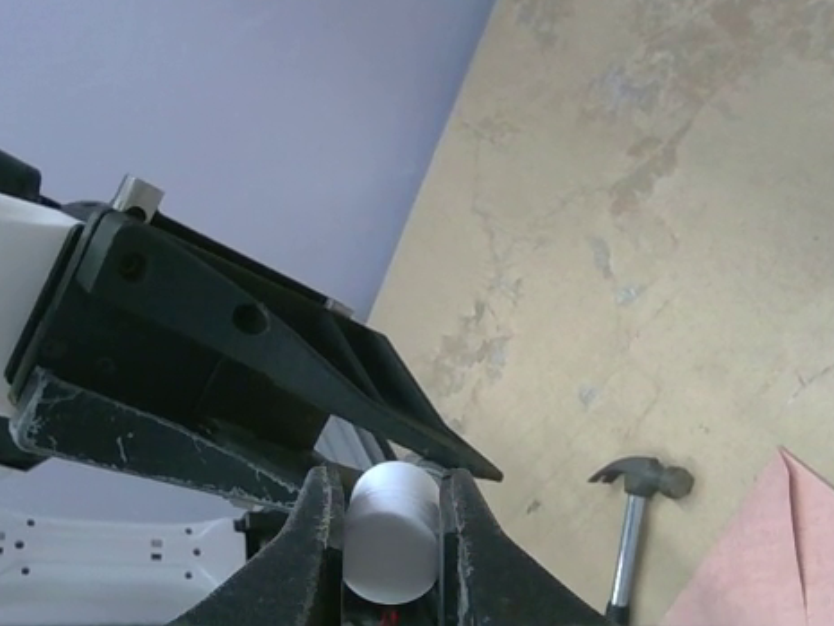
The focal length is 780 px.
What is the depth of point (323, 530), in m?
0.12
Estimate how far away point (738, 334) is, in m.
0.42
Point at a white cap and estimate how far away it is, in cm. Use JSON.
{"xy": [393, 504], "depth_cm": 13.8}
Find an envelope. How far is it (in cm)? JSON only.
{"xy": [811, 573], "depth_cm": 35.9}
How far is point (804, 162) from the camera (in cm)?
39.7
